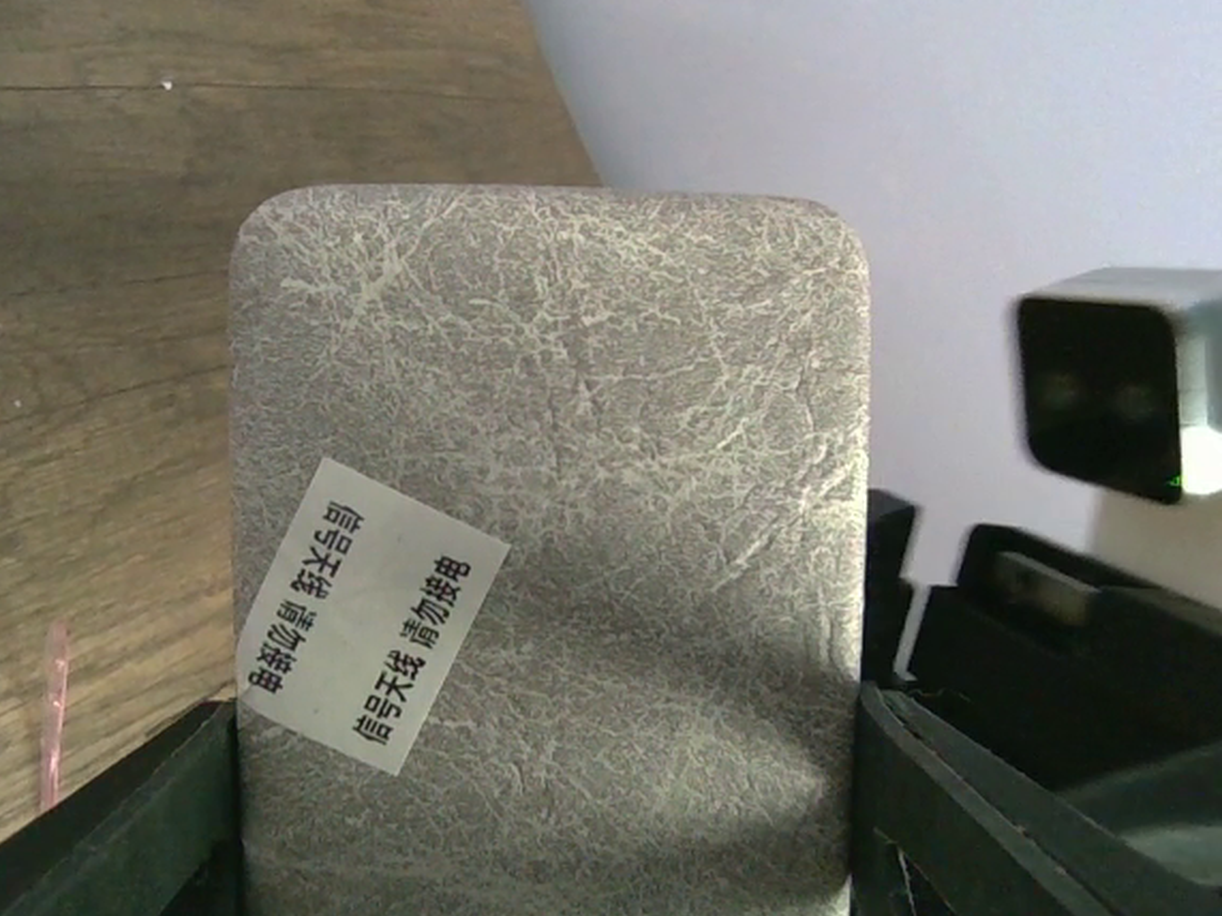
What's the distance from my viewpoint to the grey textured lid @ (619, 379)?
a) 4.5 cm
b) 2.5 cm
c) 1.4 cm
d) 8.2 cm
d)
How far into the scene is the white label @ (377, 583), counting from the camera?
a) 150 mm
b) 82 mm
b)
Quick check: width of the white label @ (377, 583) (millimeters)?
20 mm.
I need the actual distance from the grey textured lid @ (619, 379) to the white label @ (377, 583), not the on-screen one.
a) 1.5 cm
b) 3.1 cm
b)
